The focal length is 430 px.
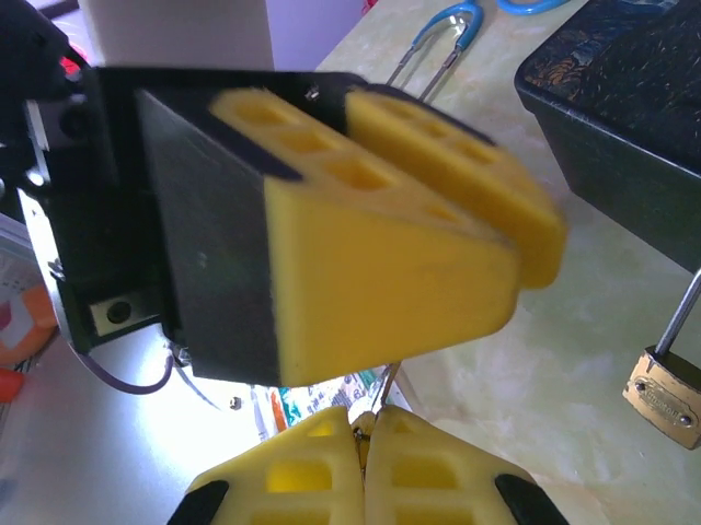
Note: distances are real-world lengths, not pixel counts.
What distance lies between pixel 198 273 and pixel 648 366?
0.172 metres

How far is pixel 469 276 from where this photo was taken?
0.063 meters

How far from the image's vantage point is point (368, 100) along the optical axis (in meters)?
0.106

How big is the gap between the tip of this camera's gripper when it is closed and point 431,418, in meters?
0.156

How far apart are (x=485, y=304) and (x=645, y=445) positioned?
0.526ft

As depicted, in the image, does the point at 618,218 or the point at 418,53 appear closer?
the point at 618,218

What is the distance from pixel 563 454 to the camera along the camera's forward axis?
18.8 cm

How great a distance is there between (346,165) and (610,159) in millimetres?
143

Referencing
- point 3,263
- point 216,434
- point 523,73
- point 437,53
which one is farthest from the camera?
point 3,263

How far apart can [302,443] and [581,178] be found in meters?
0.204

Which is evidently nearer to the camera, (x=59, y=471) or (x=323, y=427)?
(x=323, y=427)

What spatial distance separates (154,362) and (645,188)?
1.553ft

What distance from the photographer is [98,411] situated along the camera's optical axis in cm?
50.3

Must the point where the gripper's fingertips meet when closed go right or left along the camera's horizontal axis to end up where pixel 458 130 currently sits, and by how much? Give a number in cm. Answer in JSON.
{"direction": "right", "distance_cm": 2.5}

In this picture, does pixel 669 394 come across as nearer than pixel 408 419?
No

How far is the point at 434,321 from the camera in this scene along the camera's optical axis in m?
0.065

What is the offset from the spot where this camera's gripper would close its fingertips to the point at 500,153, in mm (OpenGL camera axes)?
(33, 63, -9)

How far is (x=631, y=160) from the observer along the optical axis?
15.3 centimetres

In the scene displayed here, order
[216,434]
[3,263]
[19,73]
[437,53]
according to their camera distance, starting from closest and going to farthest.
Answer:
[19,73] → [216,434] → [437,53] → [3,263]

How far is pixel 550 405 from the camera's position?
20.1 cm

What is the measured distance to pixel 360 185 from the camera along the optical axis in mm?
72

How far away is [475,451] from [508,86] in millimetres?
319

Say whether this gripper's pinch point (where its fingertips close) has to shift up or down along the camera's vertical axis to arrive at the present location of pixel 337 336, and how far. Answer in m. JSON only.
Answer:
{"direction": "up", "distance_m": 0.025}

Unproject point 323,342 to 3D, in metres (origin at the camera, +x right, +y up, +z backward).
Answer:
(-0.005, -0.012, -0.064)

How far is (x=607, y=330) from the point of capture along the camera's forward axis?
201 mm

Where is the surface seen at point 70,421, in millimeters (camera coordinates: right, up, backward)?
(-362, -203, -539)

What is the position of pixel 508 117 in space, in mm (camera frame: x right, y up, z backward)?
(113, 106, -309)
